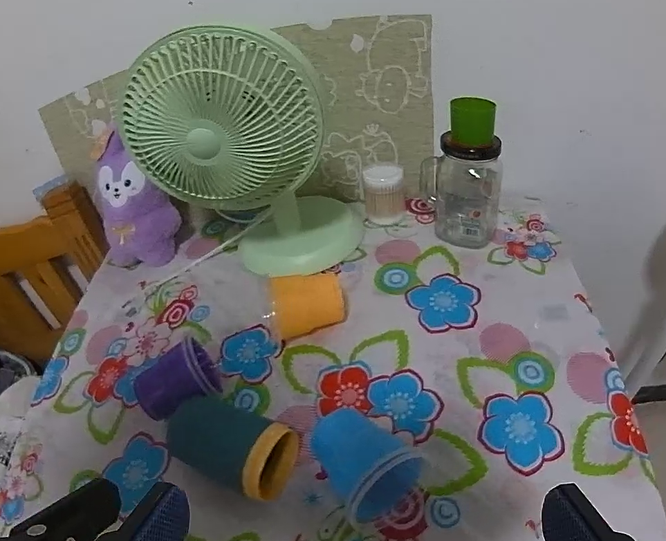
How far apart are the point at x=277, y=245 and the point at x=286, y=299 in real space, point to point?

Approx. 0.159m.

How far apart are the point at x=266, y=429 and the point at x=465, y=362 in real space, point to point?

Approx. 0.208m.

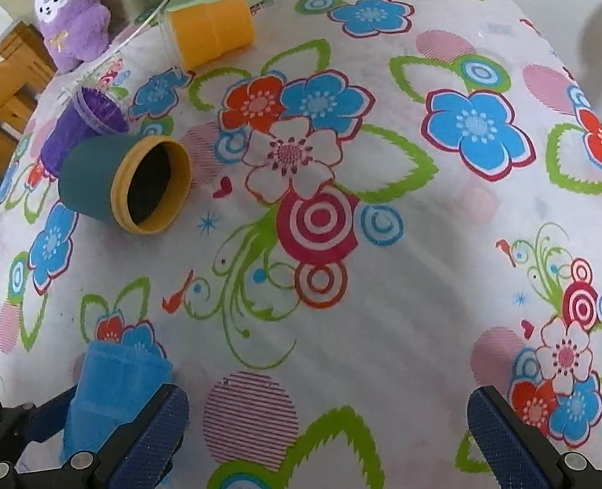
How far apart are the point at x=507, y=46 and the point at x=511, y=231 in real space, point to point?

Approx. 0.202m.

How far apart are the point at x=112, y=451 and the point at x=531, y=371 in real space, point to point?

Approx. 0.190m.

